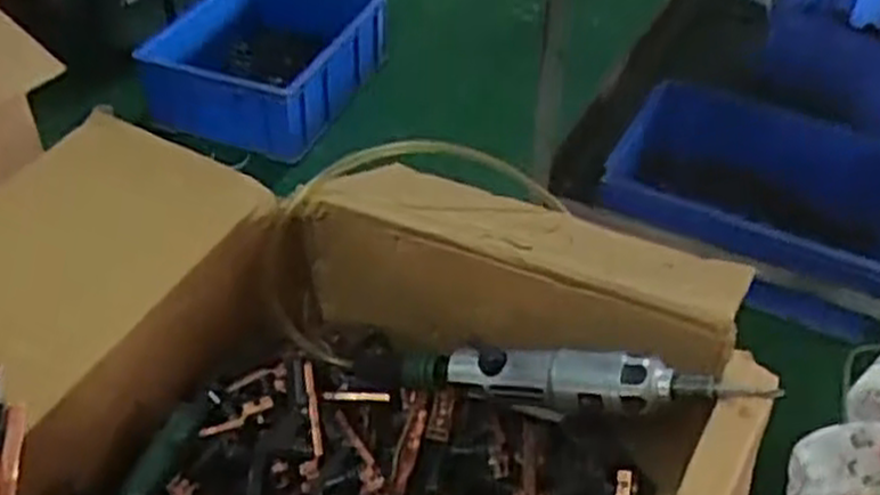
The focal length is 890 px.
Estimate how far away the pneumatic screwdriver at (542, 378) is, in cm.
59.0
